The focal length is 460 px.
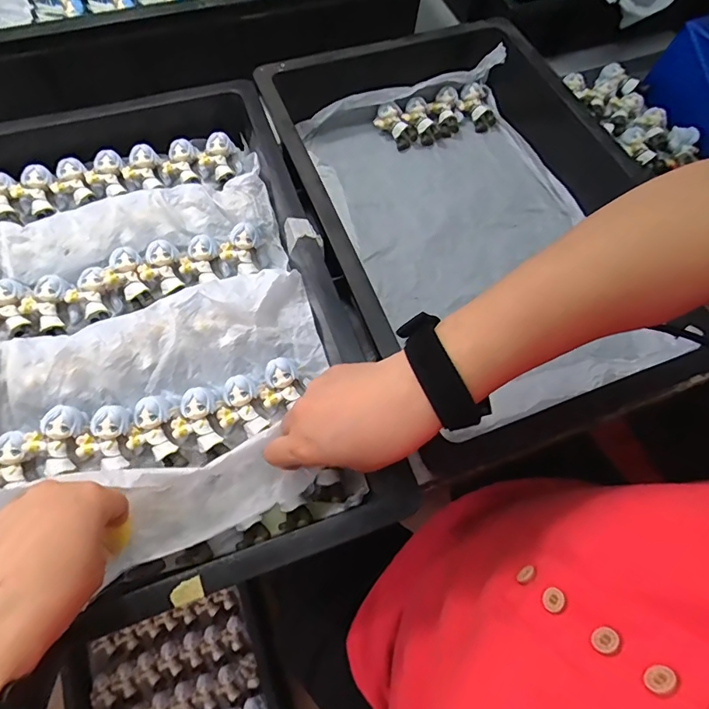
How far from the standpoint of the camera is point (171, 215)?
0.428 m

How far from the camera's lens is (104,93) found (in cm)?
48.8

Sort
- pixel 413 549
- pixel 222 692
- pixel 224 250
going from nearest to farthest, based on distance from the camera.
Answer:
pixel 224 250, pixel 413 549, pixel 222 692

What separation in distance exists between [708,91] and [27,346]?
66.3 centimetres

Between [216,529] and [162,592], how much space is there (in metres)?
0.061

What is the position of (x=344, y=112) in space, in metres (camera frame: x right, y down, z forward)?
(-0.012, -0.289, 0.524)

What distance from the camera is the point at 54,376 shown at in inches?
13.87

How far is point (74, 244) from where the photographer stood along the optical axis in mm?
406

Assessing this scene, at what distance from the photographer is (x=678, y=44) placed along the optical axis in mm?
474

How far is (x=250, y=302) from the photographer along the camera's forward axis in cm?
38.7

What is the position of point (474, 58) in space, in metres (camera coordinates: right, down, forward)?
(0.147, -0.364, 0.544)

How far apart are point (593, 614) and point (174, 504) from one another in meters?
0.273

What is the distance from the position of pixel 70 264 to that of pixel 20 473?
7.30 inches

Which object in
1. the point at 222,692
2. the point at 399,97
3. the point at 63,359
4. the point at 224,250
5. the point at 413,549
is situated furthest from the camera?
the point at 222,692

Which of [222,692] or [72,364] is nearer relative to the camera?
[72,364]

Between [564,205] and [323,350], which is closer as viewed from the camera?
[323,350]

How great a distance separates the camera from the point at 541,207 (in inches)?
19.60

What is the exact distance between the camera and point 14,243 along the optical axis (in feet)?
1.301

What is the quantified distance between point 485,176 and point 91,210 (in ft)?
1.365

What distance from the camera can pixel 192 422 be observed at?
0.357m

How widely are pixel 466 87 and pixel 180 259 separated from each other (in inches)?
15.61

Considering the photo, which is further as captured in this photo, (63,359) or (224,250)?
(224,250)

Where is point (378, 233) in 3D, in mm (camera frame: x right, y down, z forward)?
(26, -133, 492)
